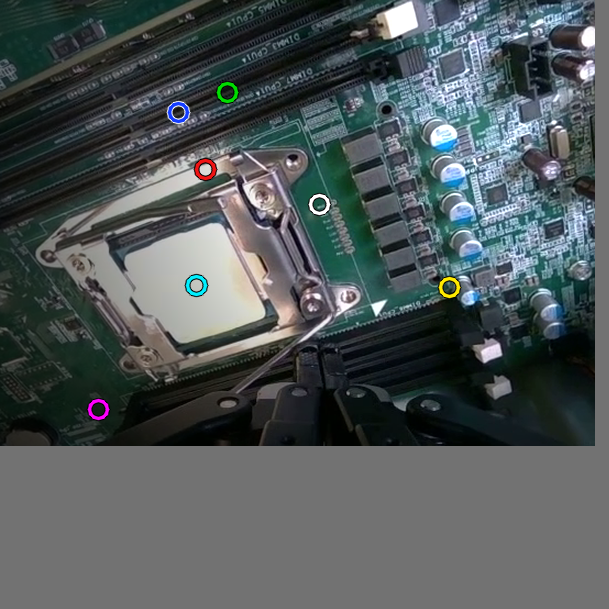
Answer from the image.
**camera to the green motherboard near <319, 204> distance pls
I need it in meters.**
approx. 0.145 metres

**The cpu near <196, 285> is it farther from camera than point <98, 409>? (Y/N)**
N

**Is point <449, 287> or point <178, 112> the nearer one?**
point <178, 112>

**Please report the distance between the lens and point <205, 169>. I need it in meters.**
approx. 0.137 metres

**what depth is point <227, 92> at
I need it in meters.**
approx. 0.126 metres

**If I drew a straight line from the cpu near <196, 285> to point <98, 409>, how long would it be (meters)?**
approx. 0.090 metres

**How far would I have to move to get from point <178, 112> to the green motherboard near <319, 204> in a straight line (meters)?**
approx. 0.053 metres

